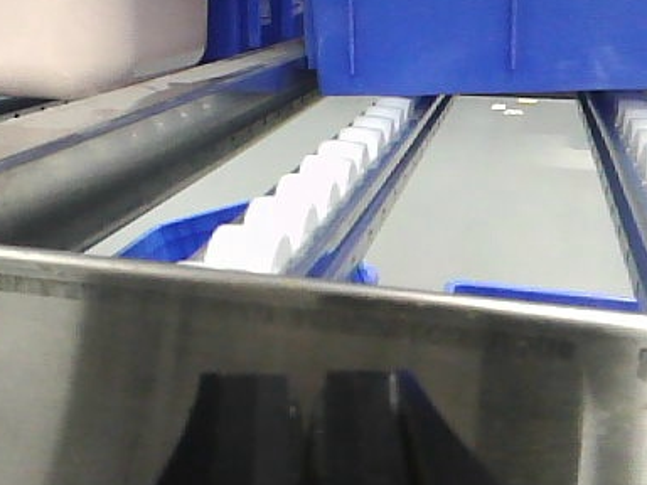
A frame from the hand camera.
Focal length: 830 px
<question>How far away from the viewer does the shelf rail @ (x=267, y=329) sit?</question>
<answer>14.5cm</answer>
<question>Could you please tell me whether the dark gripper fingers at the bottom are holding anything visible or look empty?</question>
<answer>They look empty</answer>
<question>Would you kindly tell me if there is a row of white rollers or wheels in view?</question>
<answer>Yes, there is</answer>
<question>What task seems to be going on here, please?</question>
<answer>Possibly handling bins on a roller rack</answer>
